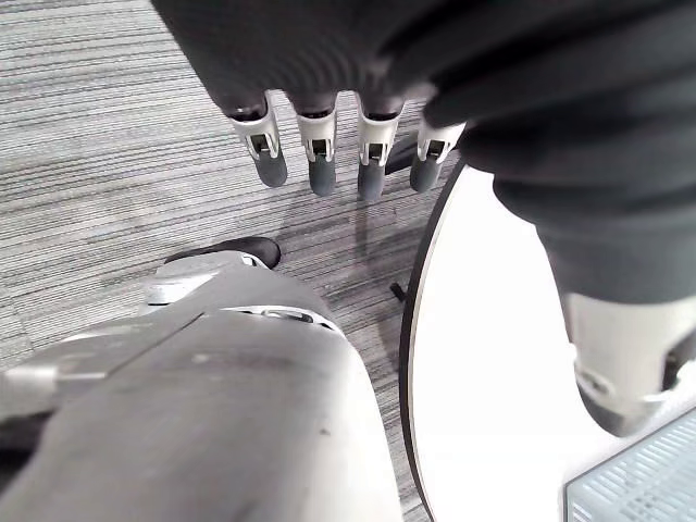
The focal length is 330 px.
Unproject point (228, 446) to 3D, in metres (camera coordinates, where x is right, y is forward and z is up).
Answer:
(-0.026, 0.067, -0.036)

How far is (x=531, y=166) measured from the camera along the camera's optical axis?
0.207 ft

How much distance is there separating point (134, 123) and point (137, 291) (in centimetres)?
25.2

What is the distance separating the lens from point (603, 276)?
2.72 inches

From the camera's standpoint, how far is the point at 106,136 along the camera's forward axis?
0.482 metres

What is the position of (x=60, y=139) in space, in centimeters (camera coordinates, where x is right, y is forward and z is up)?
(-42.3, 46.6, 18.7)

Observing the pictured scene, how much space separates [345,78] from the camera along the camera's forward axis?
0.250 feet

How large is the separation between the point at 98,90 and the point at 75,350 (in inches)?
21.67

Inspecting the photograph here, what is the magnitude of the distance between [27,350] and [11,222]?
0.182 metres

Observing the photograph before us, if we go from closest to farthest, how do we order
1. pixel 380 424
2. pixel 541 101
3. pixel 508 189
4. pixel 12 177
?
pixel 541 101 < pixel 508 189 < pixel 380 424 < pixel 12 177

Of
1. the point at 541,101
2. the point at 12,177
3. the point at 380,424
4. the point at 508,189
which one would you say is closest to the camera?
the point at 541,101

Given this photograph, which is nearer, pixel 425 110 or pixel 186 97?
pixel 425 110

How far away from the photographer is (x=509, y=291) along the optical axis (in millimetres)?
307

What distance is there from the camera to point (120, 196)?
1.613 feet

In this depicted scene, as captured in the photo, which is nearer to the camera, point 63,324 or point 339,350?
point 339,350

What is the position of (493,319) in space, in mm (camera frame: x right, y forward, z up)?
(129, 313, -46)

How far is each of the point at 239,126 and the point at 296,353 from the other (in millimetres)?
87

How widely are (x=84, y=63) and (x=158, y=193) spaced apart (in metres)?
0.202

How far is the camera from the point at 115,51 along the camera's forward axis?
47.8 centimetres

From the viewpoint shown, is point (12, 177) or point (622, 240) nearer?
point (622, 240)

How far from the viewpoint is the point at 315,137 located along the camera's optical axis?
14.5 centimetres

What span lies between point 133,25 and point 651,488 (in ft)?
2.875

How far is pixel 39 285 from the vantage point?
0.470 m
